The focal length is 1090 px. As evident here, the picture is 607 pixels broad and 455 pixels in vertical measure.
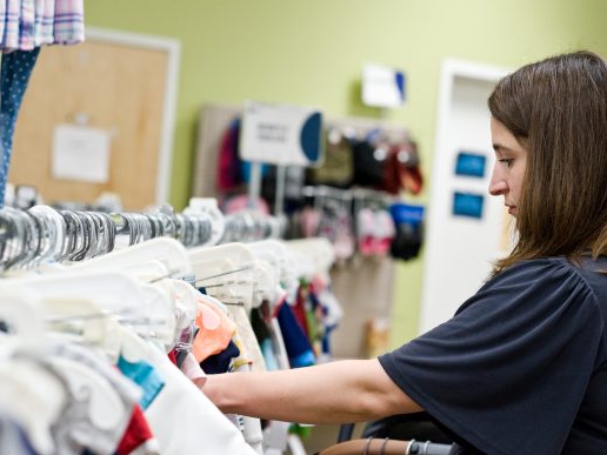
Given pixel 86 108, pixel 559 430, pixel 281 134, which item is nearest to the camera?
pixel 559 430

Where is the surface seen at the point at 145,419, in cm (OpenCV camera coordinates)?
(-22, 27, 152)

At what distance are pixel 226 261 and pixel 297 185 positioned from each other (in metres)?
4.41

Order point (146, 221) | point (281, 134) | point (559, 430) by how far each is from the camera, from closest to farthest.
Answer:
1. point (559, 430)
2. point (146, 221)
3. point (281, 134)

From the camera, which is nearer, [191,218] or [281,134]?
[191,218]

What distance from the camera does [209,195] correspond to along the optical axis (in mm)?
7150

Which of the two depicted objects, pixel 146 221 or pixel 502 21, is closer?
pixel 146 221

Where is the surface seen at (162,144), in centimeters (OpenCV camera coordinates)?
(-91, -54, 711)

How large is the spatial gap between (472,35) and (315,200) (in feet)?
6.37

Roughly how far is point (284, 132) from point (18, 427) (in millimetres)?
4758

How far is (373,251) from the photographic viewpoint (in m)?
7.10

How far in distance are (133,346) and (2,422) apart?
0.62 meters

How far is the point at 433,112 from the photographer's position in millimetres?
7899

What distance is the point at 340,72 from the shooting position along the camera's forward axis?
7.67m

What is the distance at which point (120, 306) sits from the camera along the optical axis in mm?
1606

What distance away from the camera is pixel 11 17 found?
309cm

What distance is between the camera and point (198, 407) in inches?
63.8

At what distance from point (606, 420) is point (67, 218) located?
3.48 ft

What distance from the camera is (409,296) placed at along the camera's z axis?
793 cm

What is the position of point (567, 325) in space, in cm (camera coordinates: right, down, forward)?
(45, 17, 185)

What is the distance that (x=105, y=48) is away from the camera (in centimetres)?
694

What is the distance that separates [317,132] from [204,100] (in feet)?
6.13

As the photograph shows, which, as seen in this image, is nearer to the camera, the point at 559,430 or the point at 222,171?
the point at 559,430
